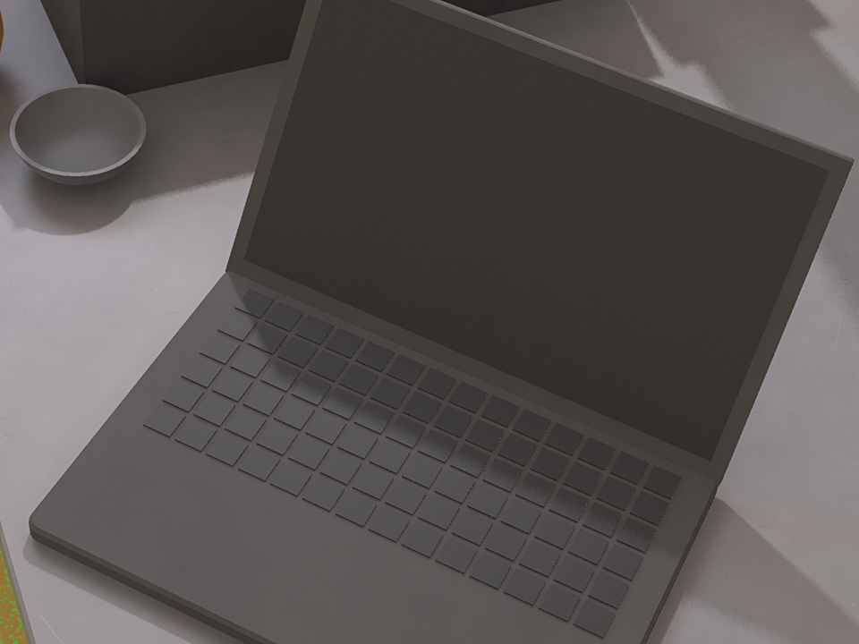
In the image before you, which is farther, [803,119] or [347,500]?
[803,119]

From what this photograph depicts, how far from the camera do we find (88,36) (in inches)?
41.60

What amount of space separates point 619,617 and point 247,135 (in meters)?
0.400

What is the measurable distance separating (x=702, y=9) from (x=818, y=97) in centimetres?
10.9

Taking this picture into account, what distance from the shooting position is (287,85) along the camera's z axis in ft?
3.161

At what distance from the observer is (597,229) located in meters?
0.923

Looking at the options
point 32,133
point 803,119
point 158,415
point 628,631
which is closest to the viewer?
point 628,631

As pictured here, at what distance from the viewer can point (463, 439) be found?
3.067 feet

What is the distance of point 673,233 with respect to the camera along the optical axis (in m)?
0.911

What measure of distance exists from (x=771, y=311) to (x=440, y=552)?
8.26 inches

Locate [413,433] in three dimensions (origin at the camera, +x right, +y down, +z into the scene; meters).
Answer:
(-0.008, 0.059, 0.933)

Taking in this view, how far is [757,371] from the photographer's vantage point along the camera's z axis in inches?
35.89

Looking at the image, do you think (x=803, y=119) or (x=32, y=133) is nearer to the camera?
(x=32, y=133)

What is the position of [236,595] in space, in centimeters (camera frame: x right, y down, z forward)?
(-9.4, 13.4, 86.0)

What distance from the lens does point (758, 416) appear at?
0.979m

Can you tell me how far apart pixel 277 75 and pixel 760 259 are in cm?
37.4

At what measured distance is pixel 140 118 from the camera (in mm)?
1054
